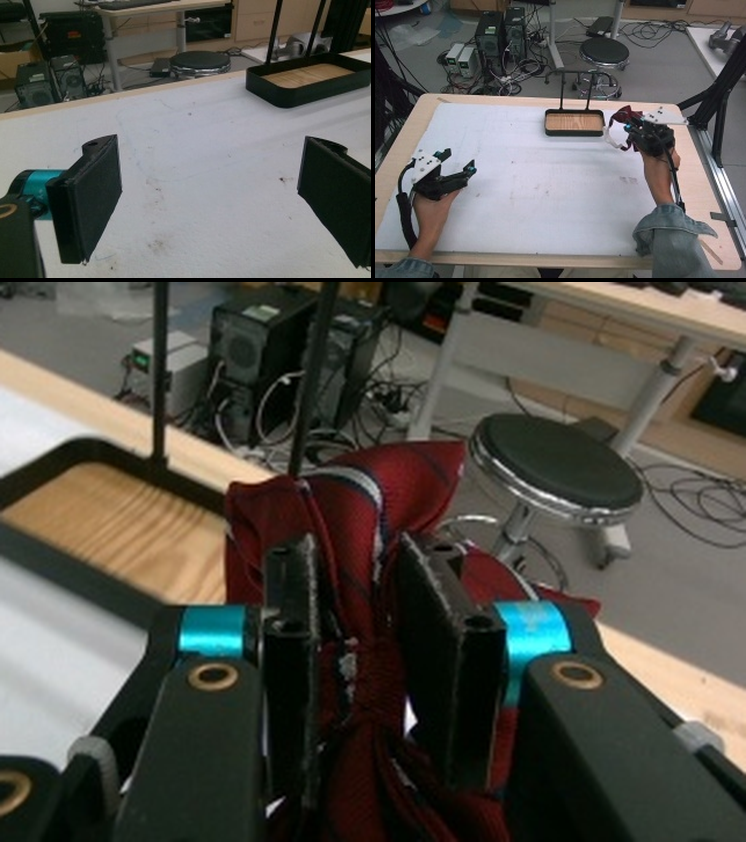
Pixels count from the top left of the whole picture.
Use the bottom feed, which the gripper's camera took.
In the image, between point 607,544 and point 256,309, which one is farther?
point 607,544

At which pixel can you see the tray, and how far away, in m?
(60, 479), 0.339 m

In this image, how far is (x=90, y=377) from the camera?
5.670ft

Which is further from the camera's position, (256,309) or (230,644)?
(256,309)

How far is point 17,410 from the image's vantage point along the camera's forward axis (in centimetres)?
40.4

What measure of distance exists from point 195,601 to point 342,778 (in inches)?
8.89

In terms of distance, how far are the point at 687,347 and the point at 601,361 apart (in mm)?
199

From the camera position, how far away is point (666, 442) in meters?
2.375

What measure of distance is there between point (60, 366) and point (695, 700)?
1.929 metres

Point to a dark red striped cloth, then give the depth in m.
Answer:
(359, 525), 0.114 m

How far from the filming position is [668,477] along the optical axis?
2.284m

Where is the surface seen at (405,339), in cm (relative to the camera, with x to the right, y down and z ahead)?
(13.3, -98.1, 261.6)

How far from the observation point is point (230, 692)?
6.3 cm

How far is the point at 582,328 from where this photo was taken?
2166mm

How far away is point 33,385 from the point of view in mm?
460

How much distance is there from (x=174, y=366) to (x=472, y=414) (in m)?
1.126

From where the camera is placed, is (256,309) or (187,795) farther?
(256,309)

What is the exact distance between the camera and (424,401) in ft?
5.925

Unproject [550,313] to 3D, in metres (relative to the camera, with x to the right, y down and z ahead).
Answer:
(0.623, -0.889, 2.178)
